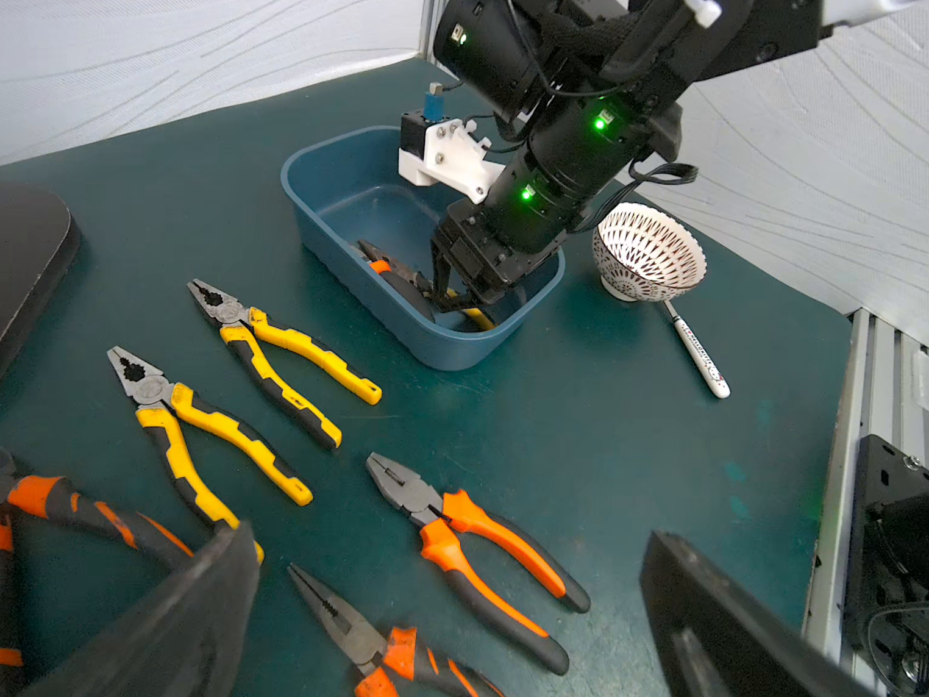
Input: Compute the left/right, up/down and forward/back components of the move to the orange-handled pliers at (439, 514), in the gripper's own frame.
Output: 7 mm left, 135 mm down, 122 mm forward
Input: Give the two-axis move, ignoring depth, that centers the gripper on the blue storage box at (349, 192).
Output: 106 mm left, 8 mm up
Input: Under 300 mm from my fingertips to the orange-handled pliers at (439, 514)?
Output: yes
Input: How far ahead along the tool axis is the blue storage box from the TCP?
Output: roughly 382 mm
